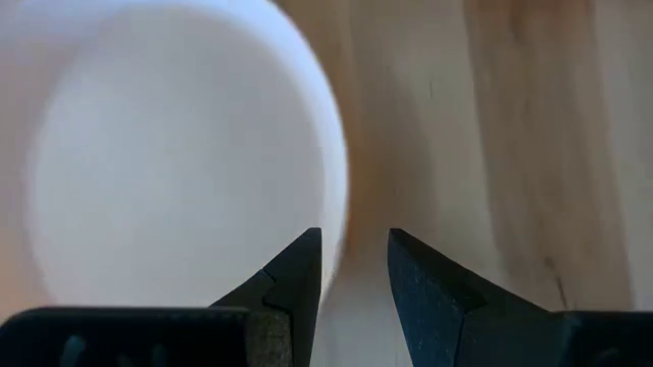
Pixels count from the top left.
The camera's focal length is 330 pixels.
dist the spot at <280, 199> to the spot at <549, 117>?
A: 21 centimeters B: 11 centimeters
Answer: B: 11 centimeters
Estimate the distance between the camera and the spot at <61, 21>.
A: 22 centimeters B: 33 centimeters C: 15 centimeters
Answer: C: 15 centimeters
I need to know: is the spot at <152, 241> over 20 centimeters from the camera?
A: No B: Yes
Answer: A: No
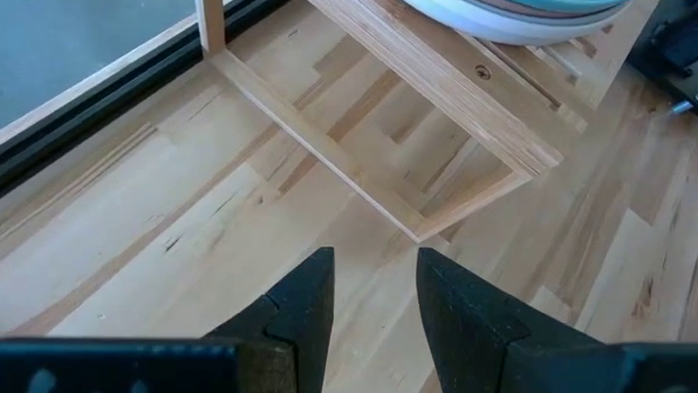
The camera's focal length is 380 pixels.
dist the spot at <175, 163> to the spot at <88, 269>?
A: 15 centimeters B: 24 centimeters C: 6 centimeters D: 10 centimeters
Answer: D: 10 centimeters
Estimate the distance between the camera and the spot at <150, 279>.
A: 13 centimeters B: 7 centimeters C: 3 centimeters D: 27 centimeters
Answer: D: 27 centimeters
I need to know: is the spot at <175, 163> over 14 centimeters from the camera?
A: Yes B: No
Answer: A: Yes
